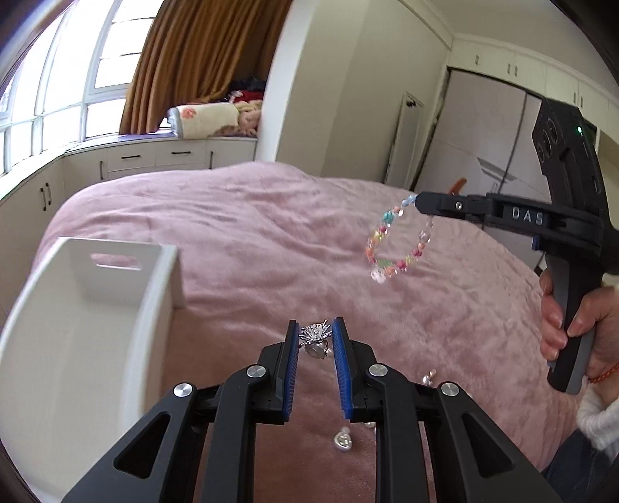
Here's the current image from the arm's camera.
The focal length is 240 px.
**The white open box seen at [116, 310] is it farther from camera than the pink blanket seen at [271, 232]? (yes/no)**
no

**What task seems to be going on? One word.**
Tidying

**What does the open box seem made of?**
White plastic

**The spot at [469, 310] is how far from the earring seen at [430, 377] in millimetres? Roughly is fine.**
179 mm

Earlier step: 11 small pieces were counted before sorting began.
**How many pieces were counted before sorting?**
11 pieces

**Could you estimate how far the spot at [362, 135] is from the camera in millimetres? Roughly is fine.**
1711 mm

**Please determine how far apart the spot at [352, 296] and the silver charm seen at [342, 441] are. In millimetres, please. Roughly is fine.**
230 mm

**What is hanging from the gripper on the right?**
A colorful beaded bracelet

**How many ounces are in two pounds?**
There are 32 ounces in two pounds.

